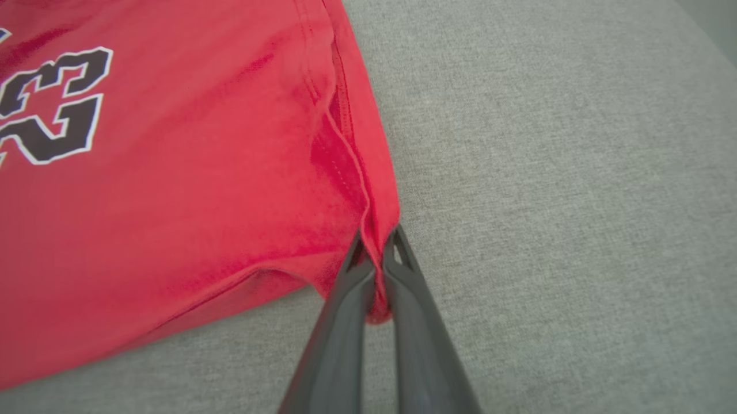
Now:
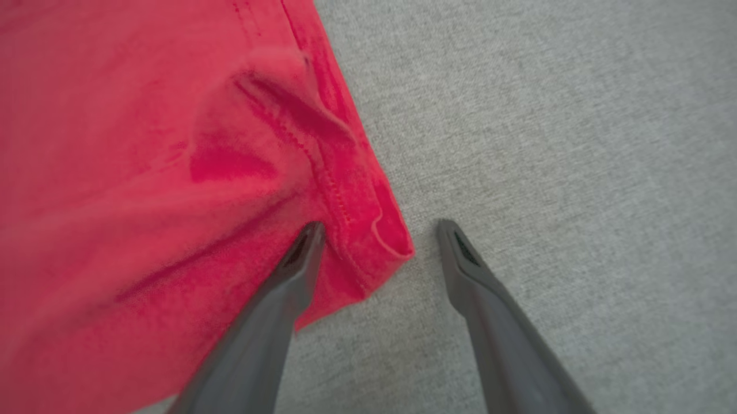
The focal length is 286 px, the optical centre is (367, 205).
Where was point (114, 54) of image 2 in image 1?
[223, 59]
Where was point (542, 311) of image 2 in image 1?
[491, 270]
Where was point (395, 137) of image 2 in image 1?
[401, 136]
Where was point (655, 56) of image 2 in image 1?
[606, 109]
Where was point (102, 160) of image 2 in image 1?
[201, 122]
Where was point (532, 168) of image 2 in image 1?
[497, 171]
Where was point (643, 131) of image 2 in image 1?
[588, 159]
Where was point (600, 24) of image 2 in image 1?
[564, 83]
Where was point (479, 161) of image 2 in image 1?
[458, 160]
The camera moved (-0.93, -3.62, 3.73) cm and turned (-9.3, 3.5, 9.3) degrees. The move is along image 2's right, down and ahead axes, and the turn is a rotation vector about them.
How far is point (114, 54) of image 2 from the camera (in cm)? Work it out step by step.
In image 1: (223, 59)
Lens distortion: too large to triangulate
Estimated depth ≈ 10.8 cm
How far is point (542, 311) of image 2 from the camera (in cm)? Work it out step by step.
In image 1: (491, 270)
Lens distortion: small
Without the rotation = (491, 270) rotated by (9.3, -3.5, -9.3) degrees = (474, 203)
Parallax in y = 203 - 311 = -108 px
Pixels from centre = 203 - 205 = -2 px
Depth = (focal length × move down - pixels from centre × move ahead) / parallax = (286 × (-3.62) - (-2) × 3.73) / (-108) = (-1035.32 - (-7.46)) / (-108) = -1027.86 / (-108) = 9.5 cm
